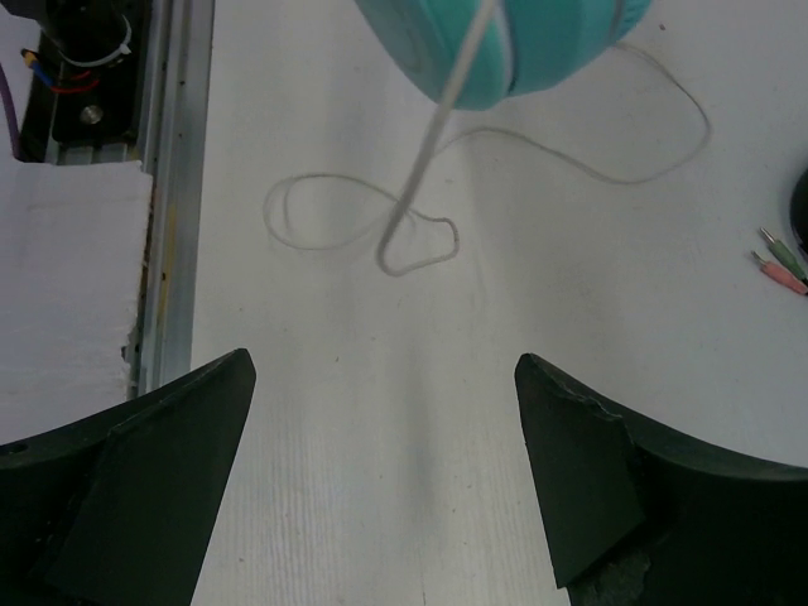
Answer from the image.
What distance lies between the ear cup at [422, 32] and the tips of the gripper? A rough figure will do. Say it as you would aloud.
Nine centimetres.
